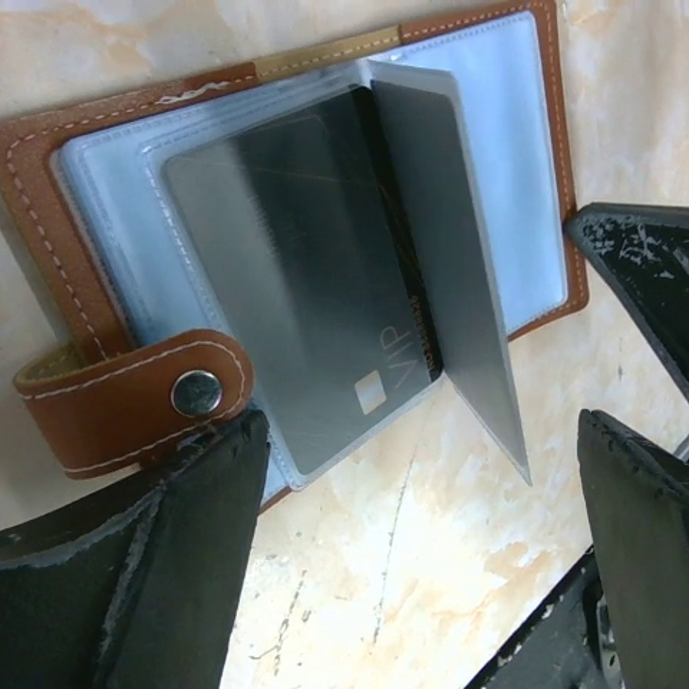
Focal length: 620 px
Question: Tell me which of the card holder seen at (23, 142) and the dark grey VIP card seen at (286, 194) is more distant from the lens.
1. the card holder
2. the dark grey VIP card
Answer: 2. the dark grey VIP card

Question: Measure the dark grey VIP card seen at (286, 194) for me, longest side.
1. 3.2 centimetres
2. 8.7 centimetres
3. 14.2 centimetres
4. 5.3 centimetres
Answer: 2. 8.7 centimetres

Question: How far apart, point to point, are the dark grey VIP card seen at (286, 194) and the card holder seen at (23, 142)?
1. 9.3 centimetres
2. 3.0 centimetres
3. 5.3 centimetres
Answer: 3. 5.3 centimetres

